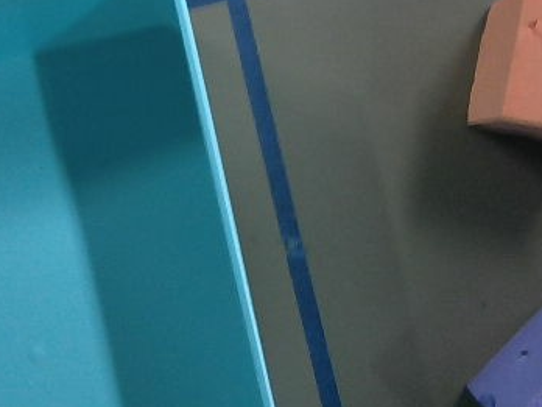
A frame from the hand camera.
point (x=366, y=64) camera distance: 37.4 centimetres
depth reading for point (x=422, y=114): 37.6 centimetres
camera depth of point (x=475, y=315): 38.5 centimetres
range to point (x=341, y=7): 37.1 centimetres
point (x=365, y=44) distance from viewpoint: 37.3 centimetres
